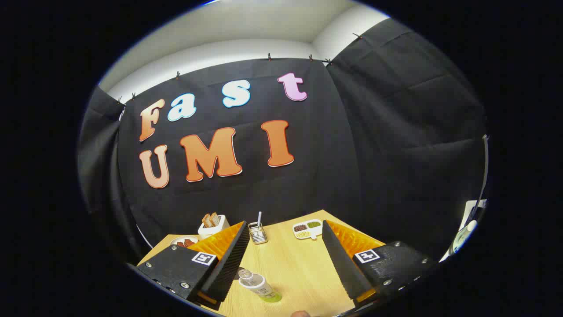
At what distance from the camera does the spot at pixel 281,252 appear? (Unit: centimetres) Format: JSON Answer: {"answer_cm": 50.3}
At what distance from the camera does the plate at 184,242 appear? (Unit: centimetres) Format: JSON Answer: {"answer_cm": 53.0}
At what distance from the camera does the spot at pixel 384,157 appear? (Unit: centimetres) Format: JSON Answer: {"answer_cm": 77.2}
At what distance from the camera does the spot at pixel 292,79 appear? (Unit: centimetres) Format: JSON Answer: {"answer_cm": 88.9}
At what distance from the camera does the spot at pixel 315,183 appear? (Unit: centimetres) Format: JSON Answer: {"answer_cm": 86.9}
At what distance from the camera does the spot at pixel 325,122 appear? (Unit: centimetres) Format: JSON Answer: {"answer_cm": 91.4}
